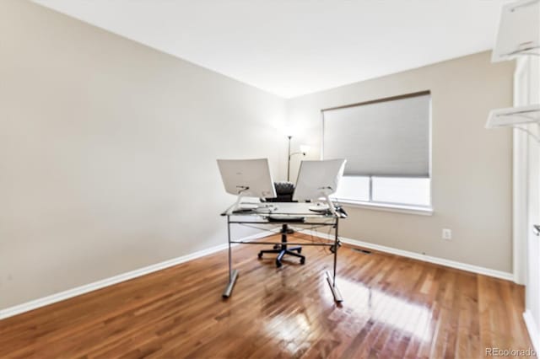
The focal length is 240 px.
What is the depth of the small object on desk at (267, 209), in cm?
246.9
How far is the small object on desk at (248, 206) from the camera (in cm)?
261.4
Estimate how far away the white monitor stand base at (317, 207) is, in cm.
254.3
